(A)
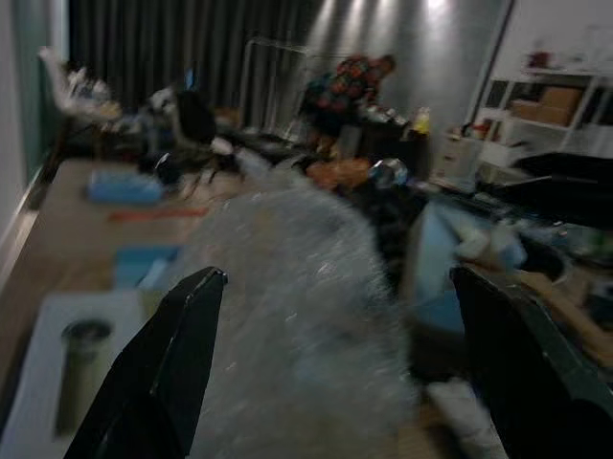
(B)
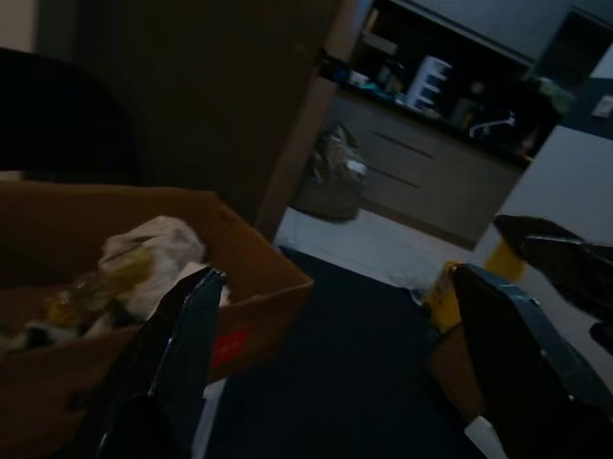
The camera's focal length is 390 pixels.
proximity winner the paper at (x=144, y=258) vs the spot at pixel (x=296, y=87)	The paper at (x=144, y=258)
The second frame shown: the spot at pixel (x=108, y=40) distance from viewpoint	82.7 cm
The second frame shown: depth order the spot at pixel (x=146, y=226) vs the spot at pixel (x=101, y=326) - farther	The spot at pixel (x=146, y=226)
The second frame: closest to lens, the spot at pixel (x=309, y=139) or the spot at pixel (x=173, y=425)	The spot at pixel (x=173, y=425)
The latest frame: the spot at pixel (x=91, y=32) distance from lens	82.4 cm
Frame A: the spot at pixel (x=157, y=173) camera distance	59.7 cm
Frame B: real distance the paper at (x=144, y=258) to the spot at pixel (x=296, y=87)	49.3 cm
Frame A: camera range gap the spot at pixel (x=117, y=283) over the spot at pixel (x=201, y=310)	27.1 cm
